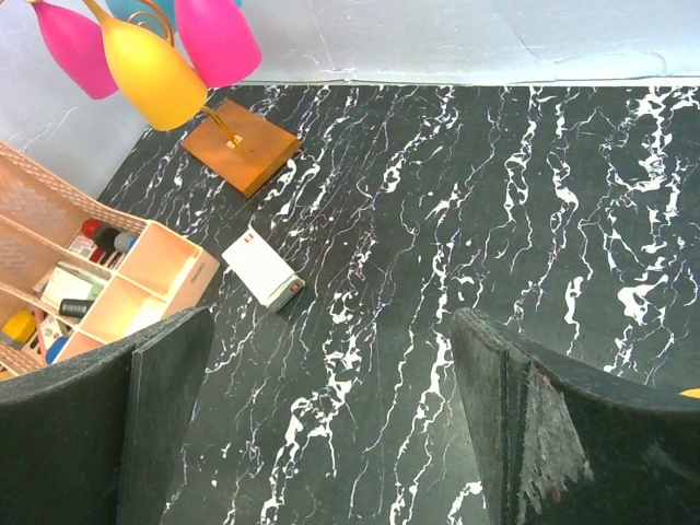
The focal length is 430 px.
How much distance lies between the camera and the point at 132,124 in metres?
0.85

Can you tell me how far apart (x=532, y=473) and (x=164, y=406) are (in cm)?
8.7

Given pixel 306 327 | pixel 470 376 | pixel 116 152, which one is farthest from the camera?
pixel 116 152

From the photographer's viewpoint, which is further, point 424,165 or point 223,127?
point 223,127

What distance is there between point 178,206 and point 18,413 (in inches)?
27.46

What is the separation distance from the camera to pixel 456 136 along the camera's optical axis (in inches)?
22.84

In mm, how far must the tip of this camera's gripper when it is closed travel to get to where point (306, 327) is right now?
373

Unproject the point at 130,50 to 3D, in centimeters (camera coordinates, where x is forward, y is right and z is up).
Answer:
(43.4, -22.5, 22.0)

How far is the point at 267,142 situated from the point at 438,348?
421 millimetres

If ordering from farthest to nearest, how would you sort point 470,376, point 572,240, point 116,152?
point 116,152 > point 572,240 > point 470,376

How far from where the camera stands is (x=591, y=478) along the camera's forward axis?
0.217 feet

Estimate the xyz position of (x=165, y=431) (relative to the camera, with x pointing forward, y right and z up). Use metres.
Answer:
(0.110, -0.048, -0.043)

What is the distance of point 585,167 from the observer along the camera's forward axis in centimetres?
49.2

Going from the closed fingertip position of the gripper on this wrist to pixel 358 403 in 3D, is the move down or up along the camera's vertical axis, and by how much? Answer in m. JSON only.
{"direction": "down", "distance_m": 0.127}

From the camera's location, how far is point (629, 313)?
15.94 inches

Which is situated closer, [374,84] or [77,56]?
[77,56]

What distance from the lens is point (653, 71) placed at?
0.53m

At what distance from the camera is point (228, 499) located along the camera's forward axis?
1.474ft

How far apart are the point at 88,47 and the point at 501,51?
0.54m

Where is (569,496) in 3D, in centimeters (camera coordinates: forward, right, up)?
(7.3, 3.8, -3.9)

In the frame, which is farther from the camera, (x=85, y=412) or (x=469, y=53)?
(x=469, y=53)

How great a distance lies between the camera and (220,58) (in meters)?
0.49

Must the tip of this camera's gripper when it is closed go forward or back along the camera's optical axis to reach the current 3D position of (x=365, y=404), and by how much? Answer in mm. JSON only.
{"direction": "forward", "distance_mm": 300}

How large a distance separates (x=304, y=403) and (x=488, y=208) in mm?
309

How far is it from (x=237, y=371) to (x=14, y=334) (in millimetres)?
403

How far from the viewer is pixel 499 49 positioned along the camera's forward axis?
1.912 ft

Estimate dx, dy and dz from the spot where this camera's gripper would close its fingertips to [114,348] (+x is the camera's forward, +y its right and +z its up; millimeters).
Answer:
(-51, -46, -2)
